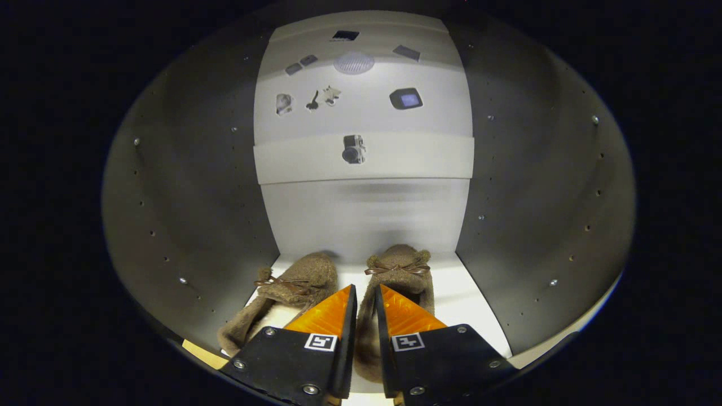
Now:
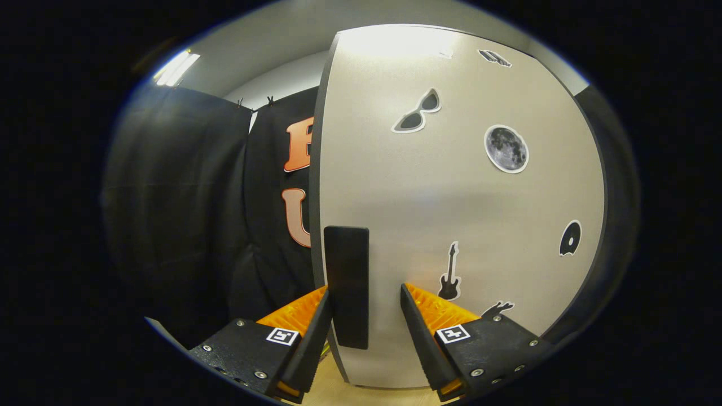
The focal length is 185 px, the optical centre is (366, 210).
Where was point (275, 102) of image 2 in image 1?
out of view
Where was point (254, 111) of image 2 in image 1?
out of view
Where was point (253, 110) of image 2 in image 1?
out of view
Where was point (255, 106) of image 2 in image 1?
out of view
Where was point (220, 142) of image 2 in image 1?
out of view
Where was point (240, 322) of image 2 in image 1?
on the gripper
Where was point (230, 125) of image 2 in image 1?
out of view
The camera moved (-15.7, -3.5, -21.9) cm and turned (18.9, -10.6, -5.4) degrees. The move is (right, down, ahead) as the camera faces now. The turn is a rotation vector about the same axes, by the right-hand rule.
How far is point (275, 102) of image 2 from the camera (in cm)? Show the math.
In image 1: out of view, so can't triangulate
Depth ≈ 71.9 cm
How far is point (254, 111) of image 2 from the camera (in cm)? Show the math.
In image 1: out of view, so can't triangulate
Depth ≈ 75.6 cm
